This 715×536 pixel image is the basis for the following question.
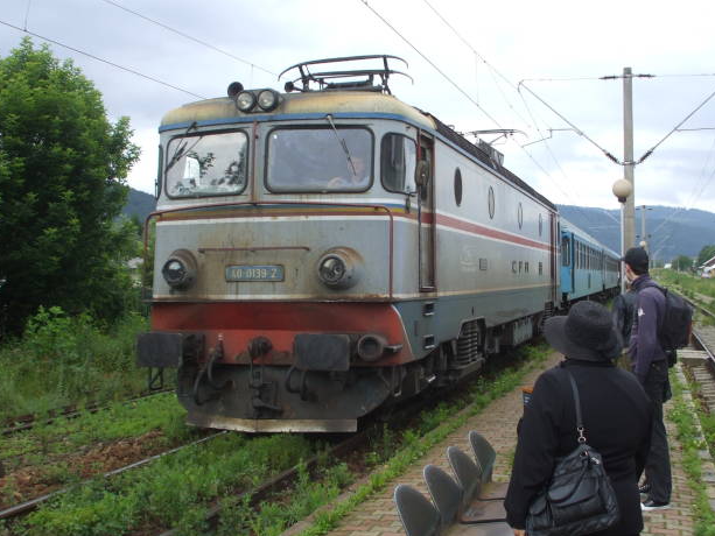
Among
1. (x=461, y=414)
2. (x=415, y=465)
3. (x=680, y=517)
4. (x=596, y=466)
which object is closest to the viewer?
(x=596, y=466)

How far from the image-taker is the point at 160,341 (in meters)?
7.85

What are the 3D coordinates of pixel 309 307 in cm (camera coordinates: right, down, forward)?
(-45, 37, 758)

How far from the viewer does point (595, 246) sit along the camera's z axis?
97.7ft

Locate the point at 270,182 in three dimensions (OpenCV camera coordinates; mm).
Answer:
(-864, -848, 7895)

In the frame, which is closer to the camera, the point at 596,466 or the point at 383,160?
the point at 596,466

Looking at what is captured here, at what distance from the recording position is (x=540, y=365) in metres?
14.8

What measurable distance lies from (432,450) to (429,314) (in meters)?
1.39

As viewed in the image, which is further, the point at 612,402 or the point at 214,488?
the point at 214,488

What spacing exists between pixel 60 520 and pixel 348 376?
301 centimetres

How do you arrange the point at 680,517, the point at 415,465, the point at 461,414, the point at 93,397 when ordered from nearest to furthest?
1. the point at 680,517
2. the point at 415,465
3. the point at 461,414
4. the point at 93,397

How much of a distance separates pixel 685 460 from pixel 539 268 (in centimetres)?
866

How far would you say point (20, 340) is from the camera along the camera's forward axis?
620 inches

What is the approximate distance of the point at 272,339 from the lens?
776 cm

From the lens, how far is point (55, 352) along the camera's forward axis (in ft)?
43.0

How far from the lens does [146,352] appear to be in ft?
26.0

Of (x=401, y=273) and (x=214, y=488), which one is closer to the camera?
(x=214, y=488)

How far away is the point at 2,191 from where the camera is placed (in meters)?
15.3

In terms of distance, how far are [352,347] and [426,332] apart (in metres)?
1.07

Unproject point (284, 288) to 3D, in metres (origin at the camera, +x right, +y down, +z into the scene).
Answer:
(-0.71, 0.20, 7.67)

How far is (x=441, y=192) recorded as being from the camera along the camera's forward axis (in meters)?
8.82

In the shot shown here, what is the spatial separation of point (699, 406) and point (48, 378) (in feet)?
31.1

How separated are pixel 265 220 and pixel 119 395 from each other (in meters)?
5.39
